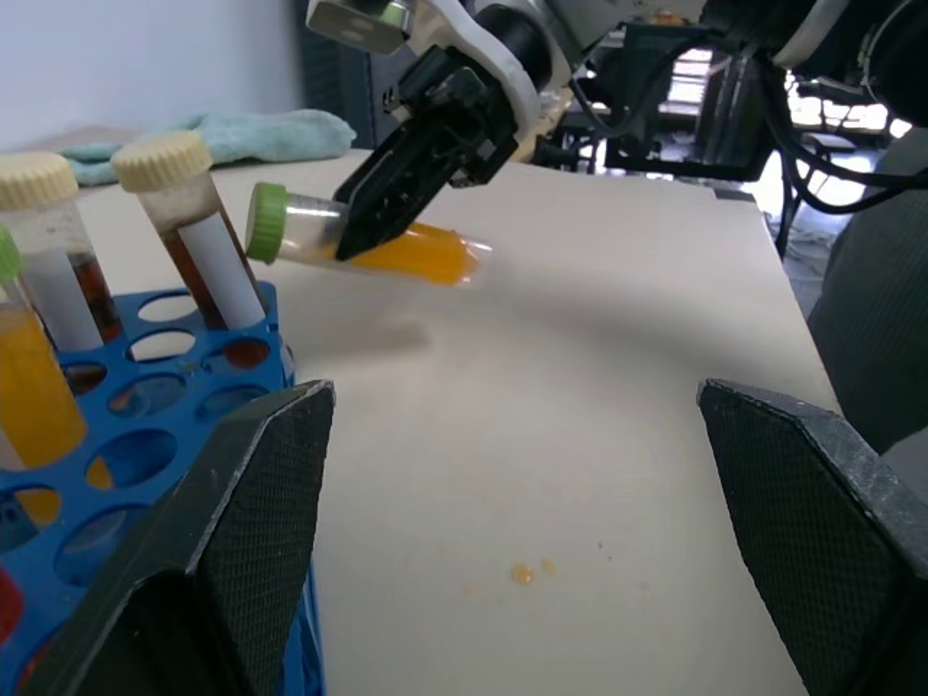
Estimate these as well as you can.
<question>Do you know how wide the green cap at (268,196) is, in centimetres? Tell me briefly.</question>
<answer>The breadth of the green cap at (268,196) is about 1.5 cm.</answer>
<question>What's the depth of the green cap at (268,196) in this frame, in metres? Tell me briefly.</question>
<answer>Relative to the camera, the green cap at (268,196) sits at a depth of 0.243 m.</answer>
